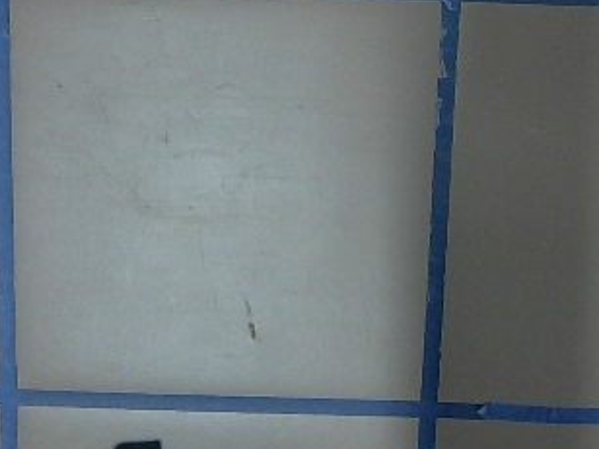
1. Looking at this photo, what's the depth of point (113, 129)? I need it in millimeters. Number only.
501
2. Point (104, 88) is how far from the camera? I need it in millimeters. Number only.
495
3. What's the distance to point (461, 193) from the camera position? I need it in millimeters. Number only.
498
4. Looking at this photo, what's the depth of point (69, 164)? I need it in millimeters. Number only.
507
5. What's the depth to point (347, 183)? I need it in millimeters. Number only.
501
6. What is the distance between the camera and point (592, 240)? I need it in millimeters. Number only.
500
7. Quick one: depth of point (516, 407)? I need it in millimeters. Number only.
529
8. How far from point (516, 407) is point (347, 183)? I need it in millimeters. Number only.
165
